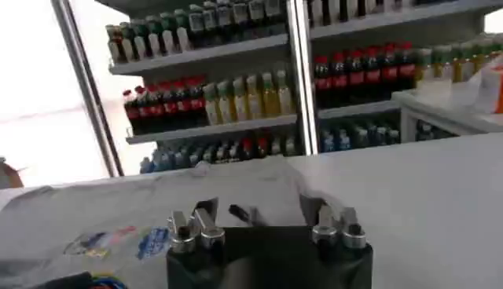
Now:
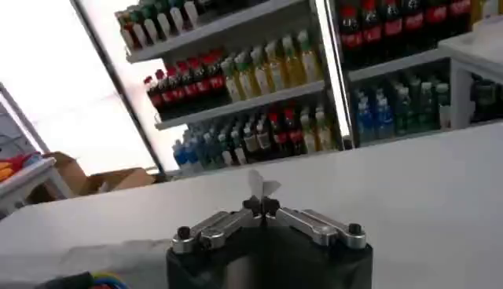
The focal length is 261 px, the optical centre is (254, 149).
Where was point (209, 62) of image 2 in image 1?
[192, 85]
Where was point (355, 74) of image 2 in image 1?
[324, 113]
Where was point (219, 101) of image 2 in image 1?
[197, 122]
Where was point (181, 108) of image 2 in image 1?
[158, 125]
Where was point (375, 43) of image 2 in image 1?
[341, 89]
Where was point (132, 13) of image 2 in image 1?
[123, 29]
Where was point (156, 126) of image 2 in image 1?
[127, 139]
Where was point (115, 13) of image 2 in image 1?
[106, 26]
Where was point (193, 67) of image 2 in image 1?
[176, 86]
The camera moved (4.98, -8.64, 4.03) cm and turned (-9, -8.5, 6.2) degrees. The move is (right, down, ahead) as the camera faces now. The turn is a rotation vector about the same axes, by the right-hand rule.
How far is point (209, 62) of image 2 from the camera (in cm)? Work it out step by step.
Match in image 1: (192, 85)
Lens distortion: small
With the camera's turn undone = (192, 85) rotated by (9, 8.5, -6.2) degrees = (221, 47)
Shift in y = 47 - 62 = -15 px
Pixels from centre = 47 - 149 = -102 px
Depth = (focal length · move down - pixels from centre · move ahead) / shift = (261 · (-8.64) - (-102) · 4.03) / (-15) = (-2255.04 - (-411.06)) / (-15) = -1843.98 / (-15) = 122.9 cm
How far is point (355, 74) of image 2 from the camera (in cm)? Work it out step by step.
Match in image 1: (324, 113)
Lens distortion: small
With the camera's turn undone = (324, 113) rotated by (9, 8.5, -6.2) degrees = (364, 56)
Shift in y = 56 - 74 = -18 px
Pixels from centre = 56 - 149 = -93 px
Depth = (focal length · move down - pixels from centre · move ahead) / shift = (261 · (-8.64) - (-93) · 4.03) / (-18) = (-2255.04 - (-374.79)) / (-18) = -1880.25 / (-18) = 104.5 cm
